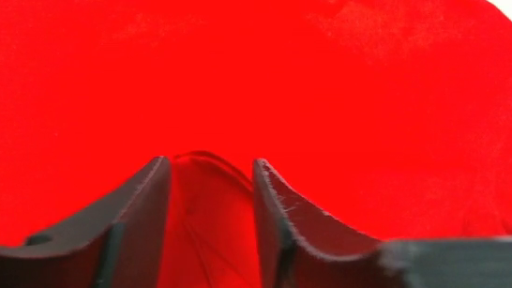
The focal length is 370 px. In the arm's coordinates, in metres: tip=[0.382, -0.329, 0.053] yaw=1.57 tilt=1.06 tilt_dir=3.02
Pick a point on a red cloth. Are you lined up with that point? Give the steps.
Red cloth: at (285, 21)
Going straight down, the gripper lands at: (198, 169)
Error right in the image ≈ 0.048 m
Error up in the image ≈ 0.083 m
Image right, in the arm's axes = (cos(yaw), sin(yaw)) = (cos(1.57), sin(1.57)) = (0.001, 1.000)
Image up, in the arm's axes = (-sin(yaw), cos(yaw)) = (-1.000, 0.001)
Move = error right × image right + error up × image up = 0.048 × (0.001, 1.000) + 0.083 × (-1.000, 0.001) = (-0.083, 0.048) m
Goal = tip + move = (0.382, -0.329) + (-0.083, 0.048) = (0.299, -0.281) m
Length of the move = √((-0.083)² + 0.048²) = 0.096 m
Lined up (within 0.02 m)? 0.096 ≥ 0.02, so no
